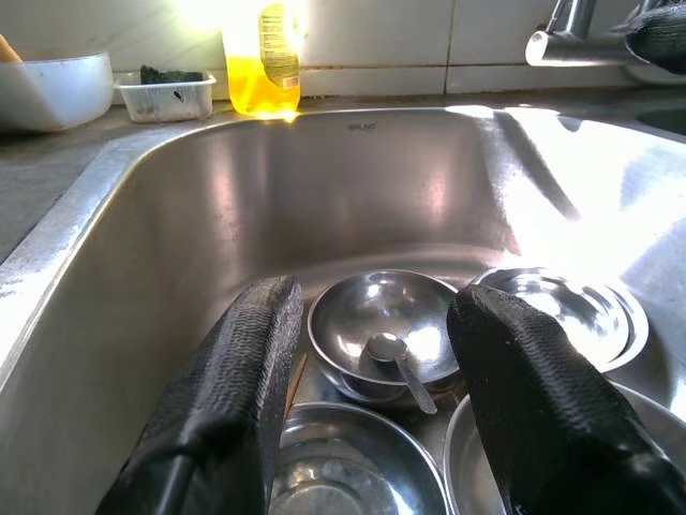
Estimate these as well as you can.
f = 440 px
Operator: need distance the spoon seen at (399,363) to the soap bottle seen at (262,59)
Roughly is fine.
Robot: About 31 centimetres
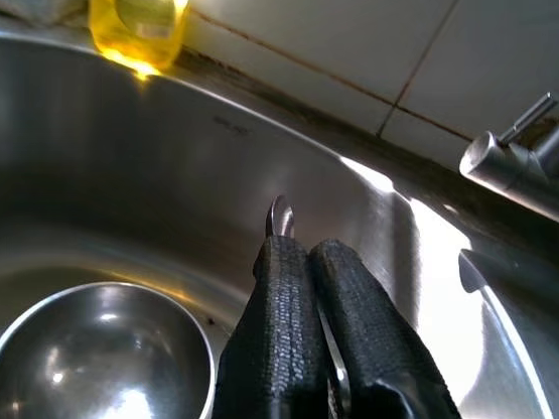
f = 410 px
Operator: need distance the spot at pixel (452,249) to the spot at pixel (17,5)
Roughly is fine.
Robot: About 37 centimetres
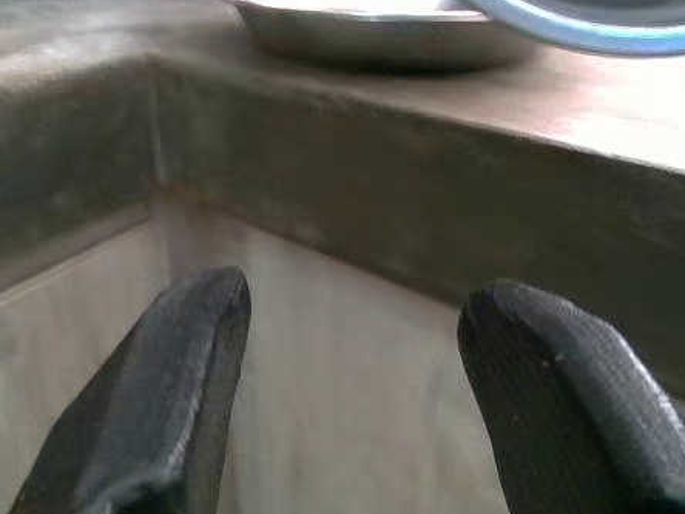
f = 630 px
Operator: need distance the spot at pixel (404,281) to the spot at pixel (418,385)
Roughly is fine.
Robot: About 8 centimetres
